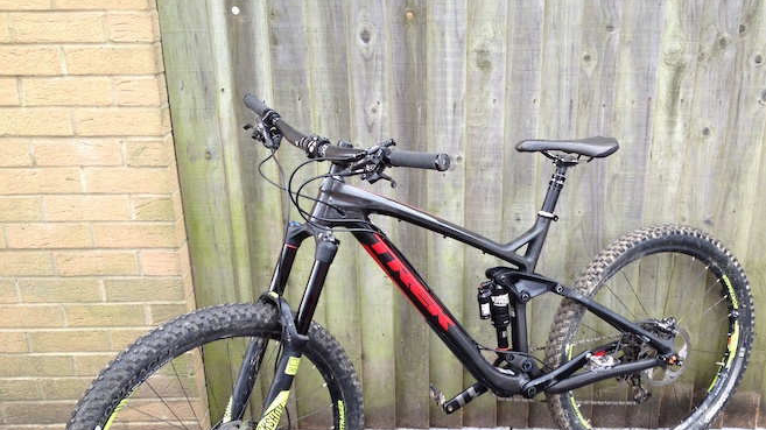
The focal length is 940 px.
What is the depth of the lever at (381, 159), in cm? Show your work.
Edges: (391, 138), (391, 187)
Actual size: about 9.2 cm
Size in pixels = 187 - 138 = 49 px
Depth = focal length * actual size / size in pixels = 940 * 9.2 / 49 = 176.5 cm
